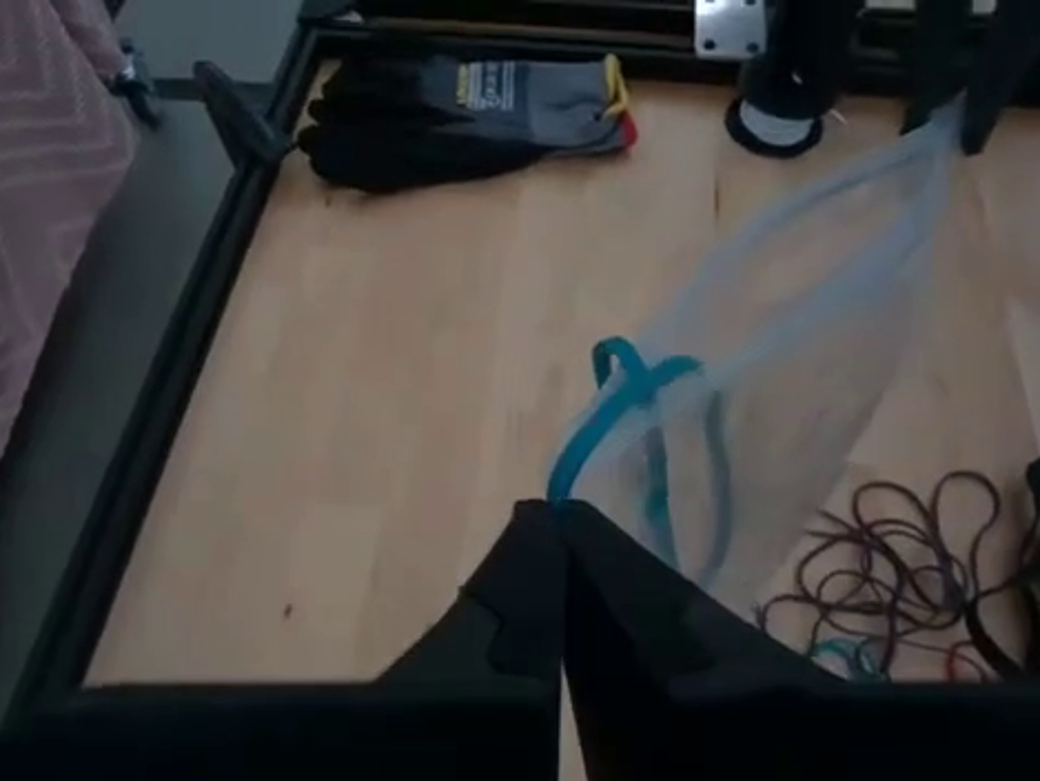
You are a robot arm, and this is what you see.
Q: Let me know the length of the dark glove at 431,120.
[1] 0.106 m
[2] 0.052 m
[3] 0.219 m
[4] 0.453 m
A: 3
